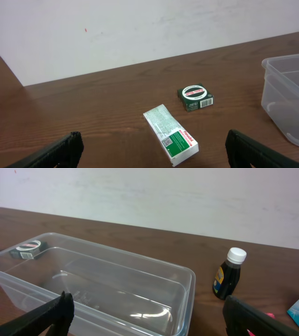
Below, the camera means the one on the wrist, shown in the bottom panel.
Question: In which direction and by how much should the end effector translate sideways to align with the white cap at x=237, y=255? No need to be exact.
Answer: right by 0.16 m

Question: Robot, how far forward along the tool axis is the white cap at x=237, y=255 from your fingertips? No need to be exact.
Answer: ~0.18 m

